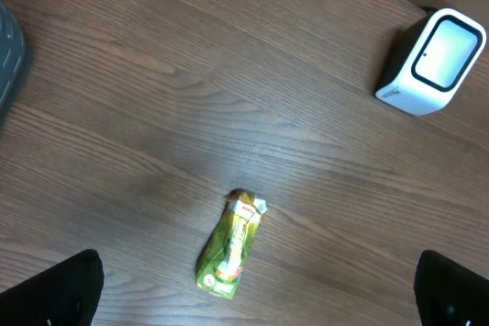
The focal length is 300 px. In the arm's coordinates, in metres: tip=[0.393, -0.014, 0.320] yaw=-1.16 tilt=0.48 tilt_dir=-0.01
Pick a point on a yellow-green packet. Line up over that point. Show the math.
Yellow-green packet: at (228, 247)
Where the gripper would land: (203, 181)
Offset right in the image ≈ 0.029 m
Offset up in the image ≈ -0.080 m
Image right, in the arm's axes = (cos(yaw), sin(yaw)) = (cos(-1.16), sin(-1.16)) = (0.399, -0.917)
Image up, in the arm's axes = (-sin(yaw), cos(yaw)) = (0.917, 0.399)
Move = offset right × image right + offset up × image up = 0.029 × (0.399, -0.917) + (-0.080) × (0.917, 0.399) = (-0.062, -0.059) m
New position = tip + move = (0.393, -0.014) + (-0.062, -0.059) = (0.331, -0.073) m
Length of the move = √((-0.062)² + (-0.059)²) = 0.086 m
Lined up before moving (within 0.02 m)? 0.086 ≥ 0.02, so no
